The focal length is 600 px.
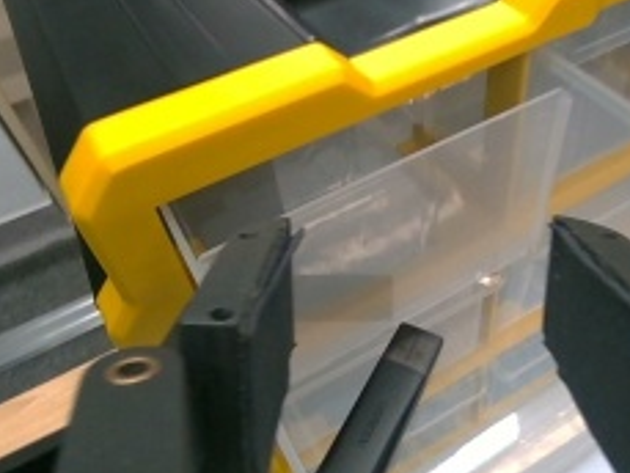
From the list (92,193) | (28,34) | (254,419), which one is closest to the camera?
(254,419)

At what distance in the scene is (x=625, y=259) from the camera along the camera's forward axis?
0.278 ft

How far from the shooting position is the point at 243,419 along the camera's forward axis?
0.076 meters

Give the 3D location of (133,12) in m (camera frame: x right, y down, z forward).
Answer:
(-0.052, -0.064, 0.174)

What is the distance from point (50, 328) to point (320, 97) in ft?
4.337

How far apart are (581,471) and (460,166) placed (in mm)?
292

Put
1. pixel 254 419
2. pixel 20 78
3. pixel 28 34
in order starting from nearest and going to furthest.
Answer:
pixel 254 419
pixel 28 34
pixel 20 78

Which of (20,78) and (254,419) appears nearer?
(254,419)

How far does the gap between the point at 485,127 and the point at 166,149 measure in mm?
83

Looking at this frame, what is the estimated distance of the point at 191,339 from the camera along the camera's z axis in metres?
0.075

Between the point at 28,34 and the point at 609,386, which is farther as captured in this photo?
the point at 28,34

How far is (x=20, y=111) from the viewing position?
1296mm

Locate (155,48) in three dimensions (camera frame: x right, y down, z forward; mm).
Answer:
(-41, -49, 158)

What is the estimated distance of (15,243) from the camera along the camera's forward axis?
57.33 inches

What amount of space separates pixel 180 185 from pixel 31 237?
1.469 m

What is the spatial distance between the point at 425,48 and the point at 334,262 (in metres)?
0.064

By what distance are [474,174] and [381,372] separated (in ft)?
0.224

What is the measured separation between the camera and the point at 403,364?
19.0 centimetres

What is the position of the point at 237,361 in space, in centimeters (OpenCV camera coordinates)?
(-0.9, 1.5, 7.4)

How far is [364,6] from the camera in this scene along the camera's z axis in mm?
179

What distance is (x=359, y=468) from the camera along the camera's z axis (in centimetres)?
16.9

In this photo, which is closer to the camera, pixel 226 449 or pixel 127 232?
pixel 226 449

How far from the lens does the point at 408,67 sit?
0.153m
